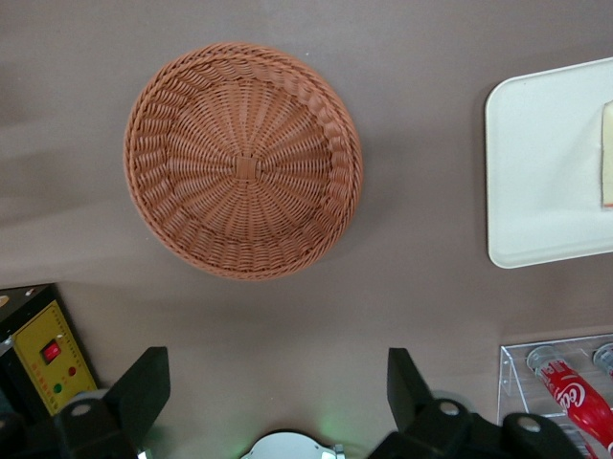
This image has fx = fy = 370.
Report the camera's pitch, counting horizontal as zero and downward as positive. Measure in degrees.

68

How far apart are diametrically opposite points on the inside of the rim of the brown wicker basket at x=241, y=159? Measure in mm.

272

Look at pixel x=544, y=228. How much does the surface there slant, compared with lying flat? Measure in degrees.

0

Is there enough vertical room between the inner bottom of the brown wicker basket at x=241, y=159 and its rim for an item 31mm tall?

Yes

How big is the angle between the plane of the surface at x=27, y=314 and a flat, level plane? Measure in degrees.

89

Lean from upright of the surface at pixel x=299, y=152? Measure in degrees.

89

